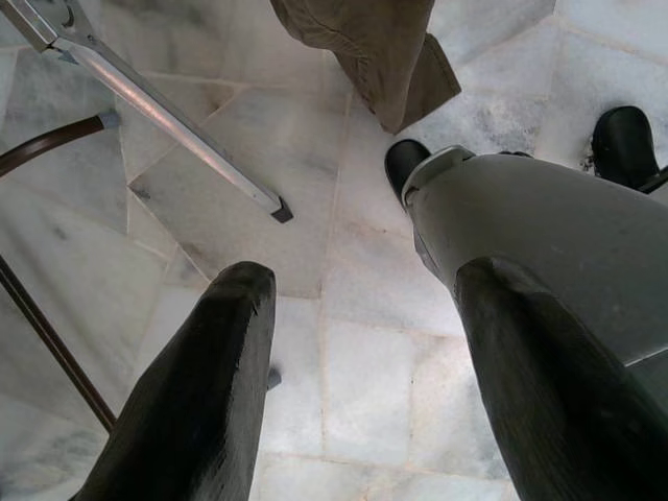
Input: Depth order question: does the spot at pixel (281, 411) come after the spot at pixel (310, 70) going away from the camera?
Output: Yes.
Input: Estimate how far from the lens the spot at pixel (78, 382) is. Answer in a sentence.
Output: The spot at pixel (78, 382) lies at roughly 575 mm from the camera.
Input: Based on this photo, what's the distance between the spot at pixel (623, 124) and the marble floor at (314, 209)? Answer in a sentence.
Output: The vector from the spot at pixel (623, 124) to the marble floor at (314, 209) has a length of 431 mm.
